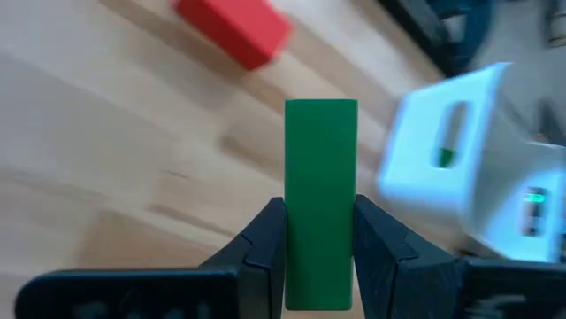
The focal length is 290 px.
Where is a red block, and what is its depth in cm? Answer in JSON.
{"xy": [242, 23], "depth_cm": 16.0}
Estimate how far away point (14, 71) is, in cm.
13.0
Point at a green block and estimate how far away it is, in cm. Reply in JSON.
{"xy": [321, 120], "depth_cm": 9.4}
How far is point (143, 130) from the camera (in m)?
0.160
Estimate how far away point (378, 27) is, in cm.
26.5
